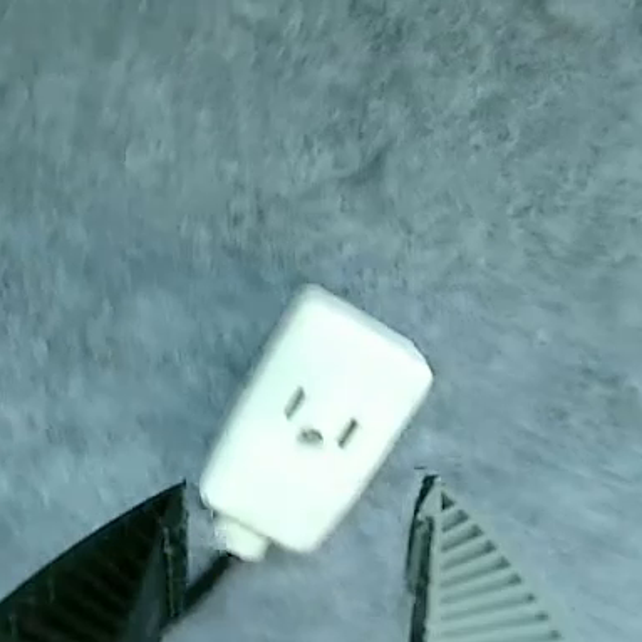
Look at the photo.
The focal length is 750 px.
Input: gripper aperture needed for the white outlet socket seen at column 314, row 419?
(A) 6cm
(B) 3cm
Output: (B) 3cm
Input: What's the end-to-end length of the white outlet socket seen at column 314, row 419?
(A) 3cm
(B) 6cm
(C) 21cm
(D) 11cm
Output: (B) 6cm
